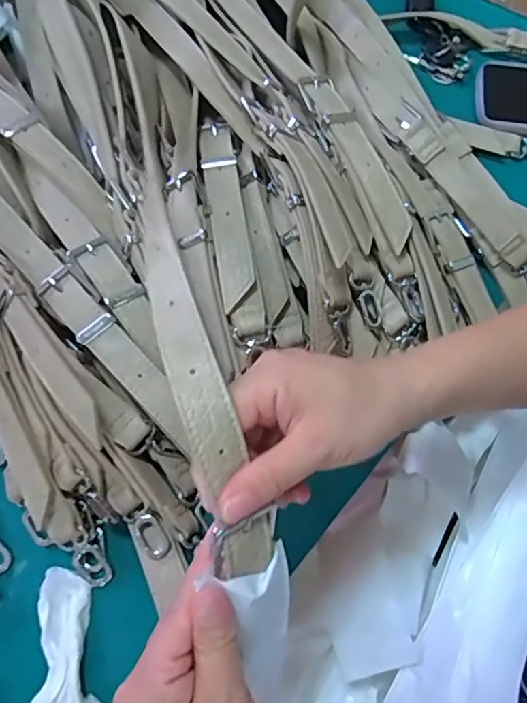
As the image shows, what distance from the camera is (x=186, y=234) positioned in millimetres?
395

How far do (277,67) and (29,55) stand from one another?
0.22m

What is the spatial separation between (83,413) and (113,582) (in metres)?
0.12

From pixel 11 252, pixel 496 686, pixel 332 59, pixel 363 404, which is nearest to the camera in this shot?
pixel 363 404

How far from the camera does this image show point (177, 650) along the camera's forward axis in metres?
0.26

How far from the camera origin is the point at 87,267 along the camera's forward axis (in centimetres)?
40.4

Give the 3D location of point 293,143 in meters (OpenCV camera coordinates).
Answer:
(0.025, -0.149, 0.388)

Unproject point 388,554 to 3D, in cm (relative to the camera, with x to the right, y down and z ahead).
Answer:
(10.7, 16.8, 44.3)

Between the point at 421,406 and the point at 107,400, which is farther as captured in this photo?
the point at 107,400

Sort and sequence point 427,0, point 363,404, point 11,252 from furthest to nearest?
1. point 427,0
2. point 11,252
3. point 363,404

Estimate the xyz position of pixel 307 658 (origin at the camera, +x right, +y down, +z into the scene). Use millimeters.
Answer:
(39, 246, 442)

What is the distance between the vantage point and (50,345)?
1.223 ft

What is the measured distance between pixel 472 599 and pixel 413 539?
0.237ft

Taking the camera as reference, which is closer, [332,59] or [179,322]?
[179,322]

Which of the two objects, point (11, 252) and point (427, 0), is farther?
point (427, 0)

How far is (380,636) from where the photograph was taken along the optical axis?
0.42 metres

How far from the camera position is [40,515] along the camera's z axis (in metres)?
0.39

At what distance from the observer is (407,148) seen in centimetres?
44.3

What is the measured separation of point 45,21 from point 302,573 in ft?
1.61

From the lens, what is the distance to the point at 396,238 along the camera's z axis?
0.40 metres

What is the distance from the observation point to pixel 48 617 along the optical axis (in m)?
0.38

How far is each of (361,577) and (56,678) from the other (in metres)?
0.22
